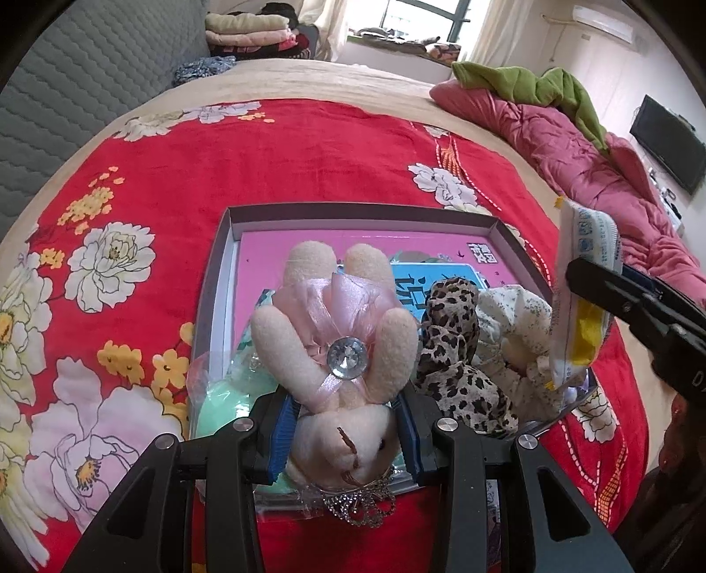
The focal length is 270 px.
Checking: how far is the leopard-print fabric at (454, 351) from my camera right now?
About 13.2 cm.
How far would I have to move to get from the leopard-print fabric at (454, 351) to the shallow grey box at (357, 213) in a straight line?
About 17.4 cm.
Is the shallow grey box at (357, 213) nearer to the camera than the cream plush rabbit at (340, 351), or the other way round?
The cream plush rabbit.
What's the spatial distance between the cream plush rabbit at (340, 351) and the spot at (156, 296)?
About 16.7 cm.
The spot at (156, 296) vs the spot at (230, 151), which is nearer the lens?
The spot at (156, 296).
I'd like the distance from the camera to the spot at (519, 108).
About 62.8 cm.
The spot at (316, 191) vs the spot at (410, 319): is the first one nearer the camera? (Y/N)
N.
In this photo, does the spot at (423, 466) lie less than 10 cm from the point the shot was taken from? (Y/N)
Y.
